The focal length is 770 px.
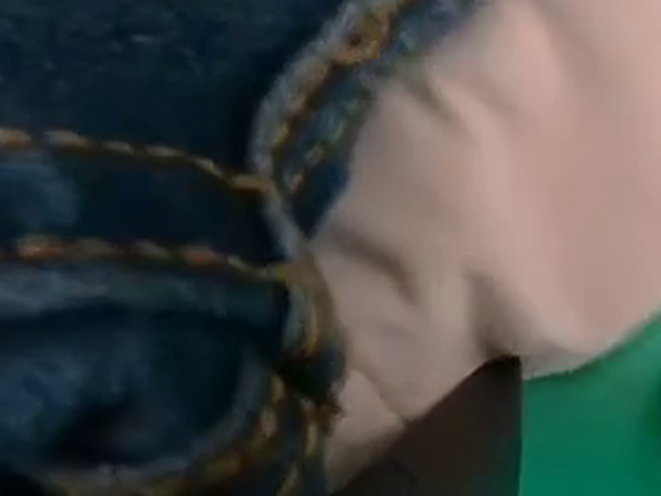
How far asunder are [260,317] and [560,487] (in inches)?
2.04

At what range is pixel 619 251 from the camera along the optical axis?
0.101 metres

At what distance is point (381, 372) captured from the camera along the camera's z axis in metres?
0.102

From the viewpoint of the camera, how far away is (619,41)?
98 mm

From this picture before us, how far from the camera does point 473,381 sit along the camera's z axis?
92 millimetres

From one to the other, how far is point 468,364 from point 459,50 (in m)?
0.042

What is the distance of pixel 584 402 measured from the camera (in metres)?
0.107

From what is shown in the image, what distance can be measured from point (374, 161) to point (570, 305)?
0.033 m

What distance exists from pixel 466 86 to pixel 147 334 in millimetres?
49

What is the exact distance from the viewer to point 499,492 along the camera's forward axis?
0.086 m

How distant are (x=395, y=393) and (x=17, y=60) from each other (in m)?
0.057

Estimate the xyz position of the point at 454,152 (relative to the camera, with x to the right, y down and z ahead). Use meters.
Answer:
(0.016, -0.013, 0.100)

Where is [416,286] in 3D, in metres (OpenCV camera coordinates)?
(0.012, 0.005, 0.101)

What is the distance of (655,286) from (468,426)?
0.132ft

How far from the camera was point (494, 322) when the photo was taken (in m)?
0.101

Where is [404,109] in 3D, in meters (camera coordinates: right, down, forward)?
(0.010, -0.018, 0.100)

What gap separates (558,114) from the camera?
99mm

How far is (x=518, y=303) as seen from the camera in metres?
0.101
